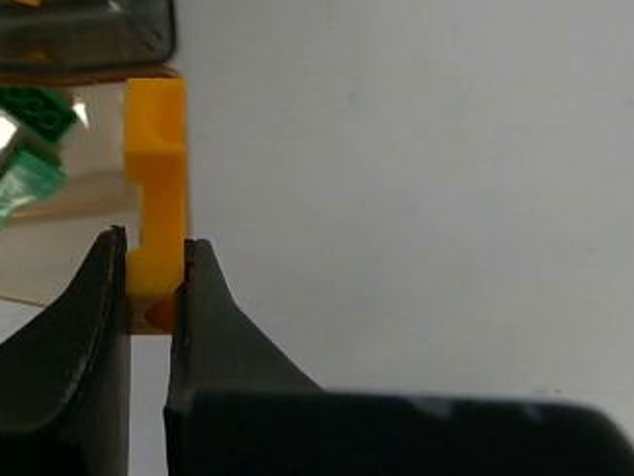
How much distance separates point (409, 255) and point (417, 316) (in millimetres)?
35

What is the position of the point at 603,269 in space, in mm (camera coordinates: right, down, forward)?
(144, 15, 421)

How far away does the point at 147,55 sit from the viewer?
218 millimetres

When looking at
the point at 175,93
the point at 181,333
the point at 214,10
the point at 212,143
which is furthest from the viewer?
the point at 212,143

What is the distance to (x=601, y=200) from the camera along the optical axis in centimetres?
40.0

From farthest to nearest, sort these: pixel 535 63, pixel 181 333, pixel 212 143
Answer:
1. pixel 535 63
2. pixel 212 143
3. pixel 181 333

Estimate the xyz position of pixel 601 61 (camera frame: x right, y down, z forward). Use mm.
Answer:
(127, -80, 362)

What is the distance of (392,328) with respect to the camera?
0.39 m

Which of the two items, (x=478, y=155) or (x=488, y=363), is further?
(x=488, y=363)

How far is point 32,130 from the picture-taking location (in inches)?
10.38

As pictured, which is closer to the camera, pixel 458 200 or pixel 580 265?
pixel 458 200

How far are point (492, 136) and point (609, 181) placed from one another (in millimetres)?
76

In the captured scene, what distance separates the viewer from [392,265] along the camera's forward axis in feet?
1.21

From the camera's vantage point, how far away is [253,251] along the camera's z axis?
336 millimetres

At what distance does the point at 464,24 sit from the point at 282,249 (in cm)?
12.3

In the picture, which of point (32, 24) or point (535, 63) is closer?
point (32, 24)

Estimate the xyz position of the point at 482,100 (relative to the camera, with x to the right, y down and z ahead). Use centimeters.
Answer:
(7.1, -6.1, 34.7)

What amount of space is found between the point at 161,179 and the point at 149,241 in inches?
0.43

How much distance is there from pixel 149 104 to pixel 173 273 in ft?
0.09

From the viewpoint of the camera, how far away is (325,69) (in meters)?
0.31

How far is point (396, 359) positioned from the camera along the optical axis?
0.40 meters

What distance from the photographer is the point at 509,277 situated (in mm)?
399

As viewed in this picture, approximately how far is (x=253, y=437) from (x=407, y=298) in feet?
1.15
